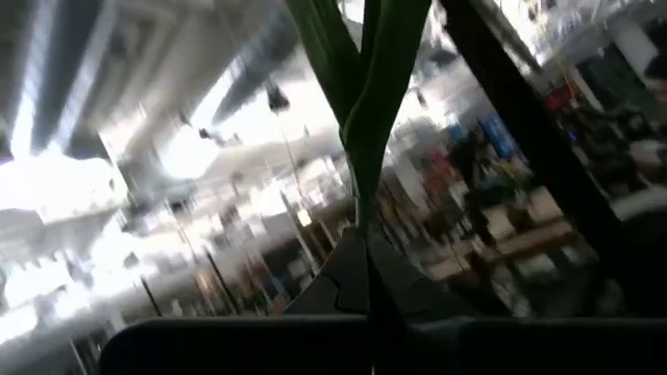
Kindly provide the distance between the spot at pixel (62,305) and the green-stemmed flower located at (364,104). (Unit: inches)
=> 204.4 in
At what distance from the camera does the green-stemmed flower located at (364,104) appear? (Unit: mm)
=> 100 mm
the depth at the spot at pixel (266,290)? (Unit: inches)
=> 172.6 in
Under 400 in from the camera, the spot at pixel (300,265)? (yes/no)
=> Yes
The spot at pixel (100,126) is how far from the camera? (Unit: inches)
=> 102.0 in
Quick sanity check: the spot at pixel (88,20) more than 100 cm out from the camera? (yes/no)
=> Yes
